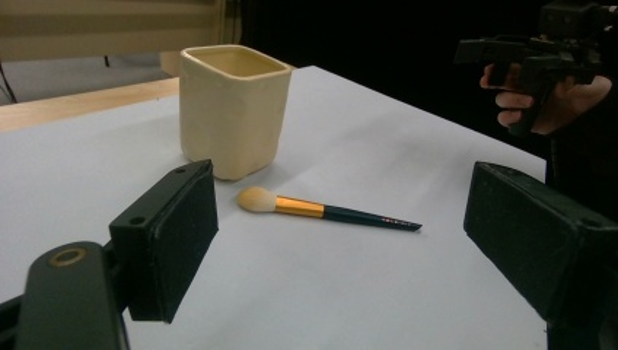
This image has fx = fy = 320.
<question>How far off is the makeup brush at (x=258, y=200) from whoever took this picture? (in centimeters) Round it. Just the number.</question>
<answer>29</answer>
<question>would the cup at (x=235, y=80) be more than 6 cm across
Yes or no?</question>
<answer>yes</answer>
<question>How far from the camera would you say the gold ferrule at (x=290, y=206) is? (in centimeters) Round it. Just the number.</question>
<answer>30</answer>
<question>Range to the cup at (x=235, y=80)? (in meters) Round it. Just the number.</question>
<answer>0.26</answer>
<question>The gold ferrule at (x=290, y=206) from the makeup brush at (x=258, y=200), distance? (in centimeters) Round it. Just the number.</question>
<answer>3</answer>
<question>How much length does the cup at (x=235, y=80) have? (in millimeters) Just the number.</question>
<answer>141</answer>
